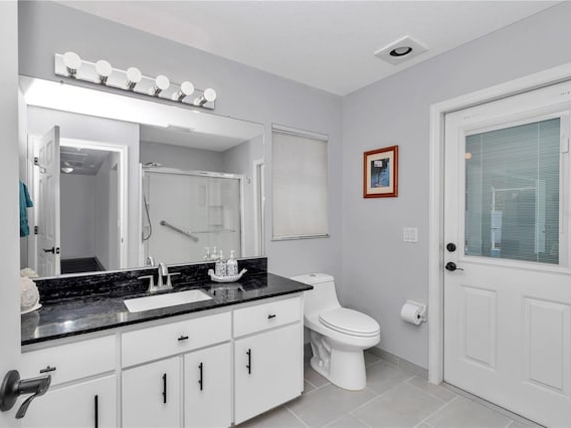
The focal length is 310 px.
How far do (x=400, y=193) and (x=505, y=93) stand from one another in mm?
941

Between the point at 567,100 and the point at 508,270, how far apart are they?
1052 millimetres

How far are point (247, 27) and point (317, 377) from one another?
256 centimetres

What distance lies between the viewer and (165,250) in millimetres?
2088

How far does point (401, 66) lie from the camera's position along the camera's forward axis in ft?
8.15

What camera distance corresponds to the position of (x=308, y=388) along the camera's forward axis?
7.47ft

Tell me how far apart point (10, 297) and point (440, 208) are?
2.45 metres

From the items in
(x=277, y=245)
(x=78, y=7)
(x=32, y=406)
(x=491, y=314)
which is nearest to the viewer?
(x=32, y=406)

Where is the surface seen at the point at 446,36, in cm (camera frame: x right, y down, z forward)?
(107, -118, 207)

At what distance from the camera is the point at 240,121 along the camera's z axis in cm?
240

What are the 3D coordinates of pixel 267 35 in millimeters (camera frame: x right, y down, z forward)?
(-119, -1183, 2045)

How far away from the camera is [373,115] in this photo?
109 inches

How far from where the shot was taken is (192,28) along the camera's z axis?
6.43 ft

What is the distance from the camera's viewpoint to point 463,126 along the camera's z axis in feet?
7.36

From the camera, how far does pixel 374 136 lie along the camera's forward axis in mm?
2770

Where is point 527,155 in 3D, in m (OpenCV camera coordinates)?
(1.51, -0.37, 1.97)

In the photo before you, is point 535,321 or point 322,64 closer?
point 535,321

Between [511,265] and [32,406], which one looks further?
[511,265]

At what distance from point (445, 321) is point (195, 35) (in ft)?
8.85

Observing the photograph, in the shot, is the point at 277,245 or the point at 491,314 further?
the point at 277,245

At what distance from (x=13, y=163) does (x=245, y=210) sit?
1.86m

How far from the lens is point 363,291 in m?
2.85

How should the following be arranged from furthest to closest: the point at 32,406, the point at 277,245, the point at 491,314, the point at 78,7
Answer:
the point at 277,245 > the point at 491,314 > the point at 78,7 > the point at 32,406
